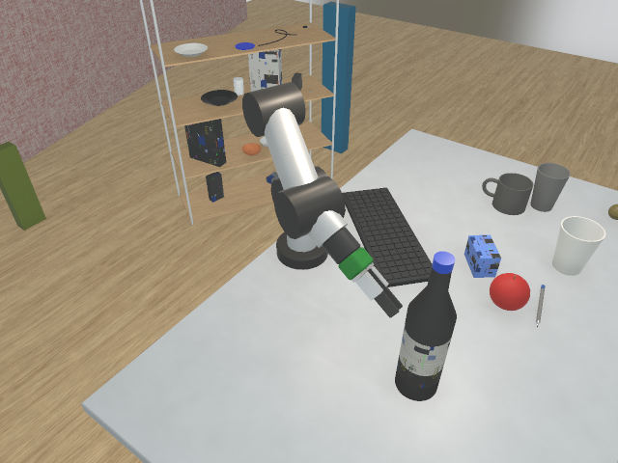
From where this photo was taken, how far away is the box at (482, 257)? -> Around 3.5 feet
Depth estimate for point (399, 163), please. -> Around 4.9 feet
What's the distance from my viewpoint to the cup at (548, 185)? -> Around 4.1 feet
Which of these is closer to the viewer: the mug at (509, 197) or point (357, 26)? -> The mug at (509, 197)
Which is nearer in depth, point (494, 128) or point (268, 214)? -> Point (268, 214)
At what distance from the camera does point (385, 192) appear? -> Around 4.4 feet
